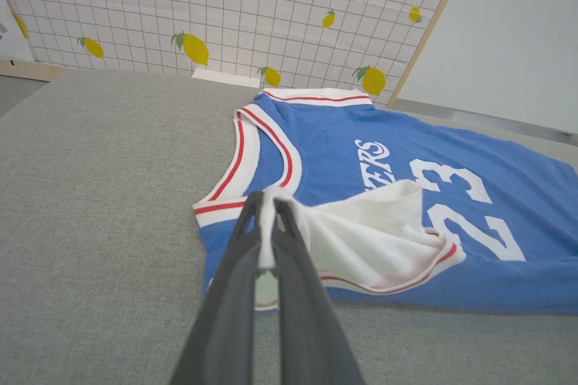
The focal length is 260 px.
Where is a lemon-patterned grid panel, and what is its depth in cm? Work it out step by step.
Pixel: (234, 31)
Endpoints: (30, 50), (414, 50)
Span in the image = 414 - 30 = 384 px
Actual span ~ 129.1 cm
Depth = focal length * actual span / span in the image = 260 * 129.1 / 384 = 87.4 cm
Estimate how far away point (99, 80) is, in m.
0.38
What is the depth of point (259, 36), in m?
0.82
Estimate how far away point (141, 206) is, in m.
0.22
